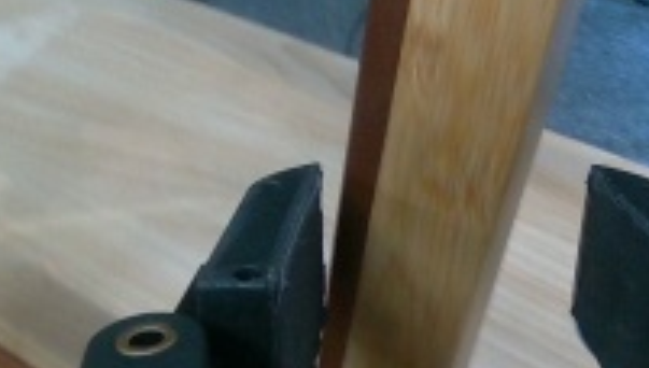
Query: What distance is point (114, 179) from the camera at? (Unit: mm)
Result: 361 mm.
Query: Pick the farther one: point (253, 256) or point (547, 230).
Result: Point (547, 230).
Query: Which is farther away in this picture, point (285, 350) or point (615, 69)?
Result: Point (615, 69).
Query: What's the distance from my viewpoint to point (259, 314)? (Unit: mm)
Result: 73 mm.
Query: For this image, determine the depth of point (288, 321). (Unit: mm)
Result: 78 mm.
